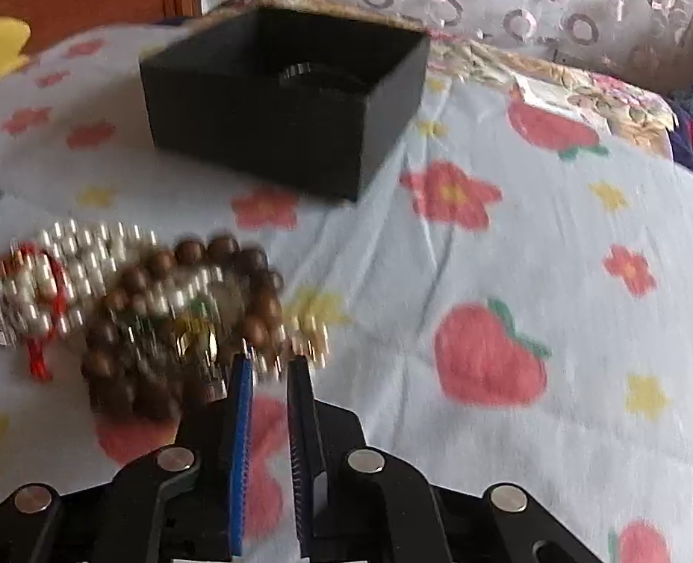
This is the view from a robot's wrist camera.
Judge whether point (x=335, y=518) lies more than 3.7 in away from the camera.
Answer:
no
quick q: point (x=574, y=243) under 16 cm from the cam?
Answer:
no
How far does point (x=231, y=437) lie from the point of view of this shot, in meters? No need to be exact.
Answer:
Estimated at 0.09 m.
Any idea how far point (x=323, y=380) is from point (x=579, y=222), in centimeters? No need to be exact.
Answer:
That's roughly 17 cm.
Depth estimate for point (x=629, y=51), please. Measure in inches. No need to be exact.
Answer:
Around 61 in.
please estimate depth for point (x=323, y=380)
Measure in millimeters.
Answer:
Maybe 159 mm.
